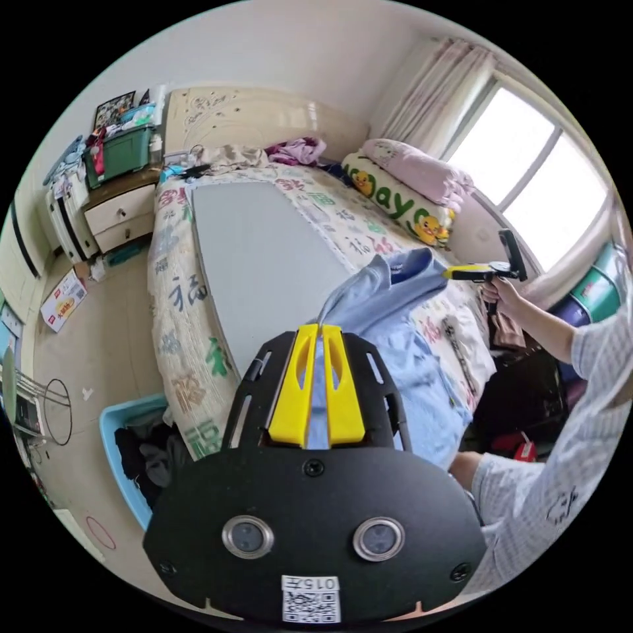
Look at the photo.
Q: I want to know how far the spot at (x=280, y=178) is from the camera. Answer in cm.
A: 106.1 centimetres
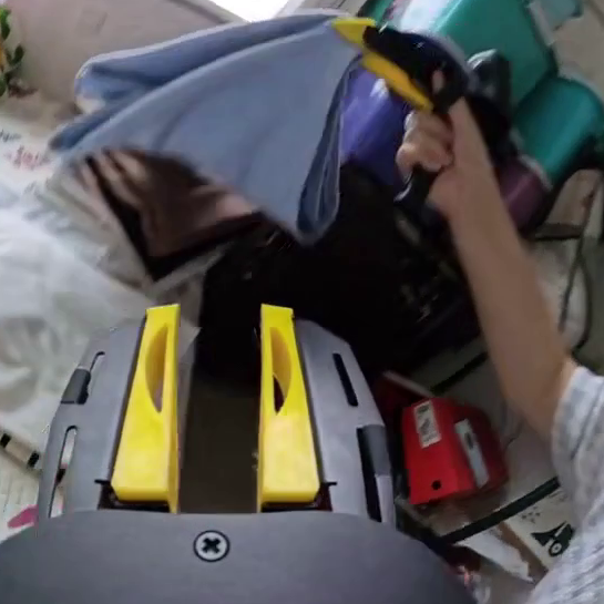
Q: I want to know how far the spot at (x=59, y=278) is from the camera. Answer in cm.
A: 34.4 centimetres
